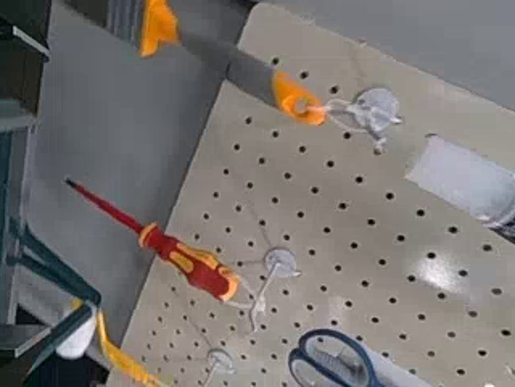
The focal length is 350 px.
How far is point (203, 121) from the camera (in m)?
0.388
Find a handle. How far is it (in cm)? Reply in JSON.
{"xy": [208, 274], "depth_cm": 30.1}
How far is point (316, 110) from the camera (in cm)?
21.9
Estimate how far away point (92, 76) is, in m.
0.430
